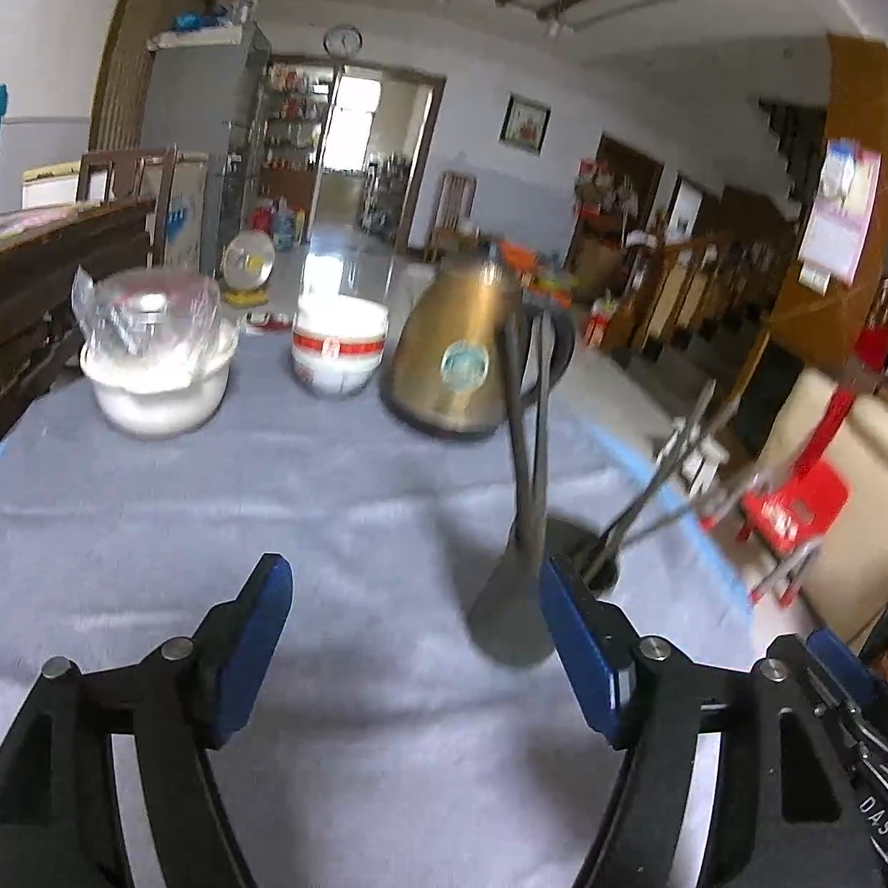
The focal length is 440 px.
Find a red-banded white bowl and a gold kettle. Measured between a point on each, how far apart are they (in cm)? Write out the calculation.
Red-banded white bowl: pixel (341, 353), depth: about 49.4 cm
Gold kettle: pixel (460, 364), depth: about 47.3 cm
Difference across the image: about 13.4 cm
Depth difference = 49.4 - 47.3 = 2.1 cm
Straight-line distance = sqrt(difference across the image^2 + depth difference^2) = sqrt(13.4^2 + 2.1^2) = 13.6 cm
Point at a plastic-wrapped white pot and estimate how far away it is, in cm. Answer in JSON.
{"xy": [158, 356], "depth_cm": 36.0}
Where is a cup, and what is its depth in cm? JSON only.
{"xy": [510, 619], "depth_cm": 27.1}
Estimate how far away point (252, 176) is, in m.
3.01
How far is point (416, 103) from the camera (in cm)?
354.4
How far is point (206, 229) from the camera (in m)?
2.24
